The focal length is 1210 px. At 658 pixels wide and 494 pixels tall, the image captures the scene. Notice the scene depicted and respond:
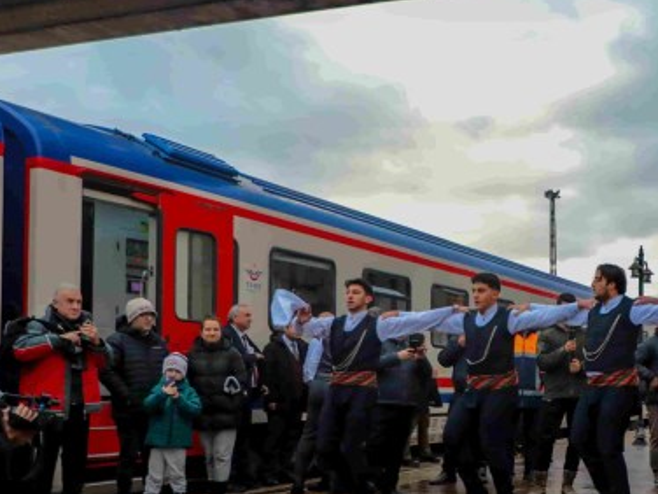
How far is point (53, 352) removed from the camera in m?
8.07

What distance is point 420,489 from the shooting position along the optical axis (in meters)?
11.3

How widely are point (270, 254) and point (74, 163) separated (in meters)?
3.29

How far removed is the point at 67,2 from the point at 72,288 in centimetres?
934

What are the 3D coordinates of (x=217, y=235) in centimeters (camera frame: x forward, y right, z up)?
(1162, -106, 11)

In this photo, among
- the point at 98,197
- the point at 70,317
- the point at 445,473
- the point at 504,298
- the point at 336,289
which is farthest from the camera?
the point at 504,298

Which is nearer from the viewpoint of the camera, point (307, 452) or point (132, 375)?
point (132, 375)

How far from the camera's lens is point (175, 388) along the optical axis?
8.81 meters

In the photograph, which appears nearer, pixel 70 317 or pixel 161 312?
pixel 70 317

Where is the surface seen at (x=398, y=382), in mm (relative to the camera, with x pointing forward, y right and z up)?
(9582, 552, -1081)

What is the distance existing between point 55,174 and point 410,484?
477 centimetres

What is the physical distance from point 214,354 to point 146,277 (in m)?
1.29

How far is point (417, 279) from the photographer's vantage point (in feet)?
54.1

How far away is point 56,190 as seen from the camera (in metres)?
9.49

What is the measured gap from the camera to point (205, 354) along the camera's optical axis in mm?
9706

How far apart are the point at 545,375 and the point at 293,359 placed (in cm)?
257

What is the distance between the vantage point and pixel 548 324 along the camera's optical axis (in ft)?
29.5

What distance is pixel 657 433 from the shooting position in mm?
12074

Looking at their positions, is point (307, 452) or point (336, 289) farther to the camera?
point (336, 289)

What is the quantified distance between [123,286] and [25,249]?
4.76ft

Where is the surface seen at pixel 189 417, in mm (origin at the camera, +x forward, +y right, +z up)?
(9010, -1028, -1266)

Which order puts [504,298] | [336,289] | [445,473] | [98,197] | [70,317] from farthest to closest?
[504,298] → [336,289] → [445,473] → [98,197] → [70,317]

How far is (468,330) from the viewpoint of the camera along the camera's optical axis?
9.33 m
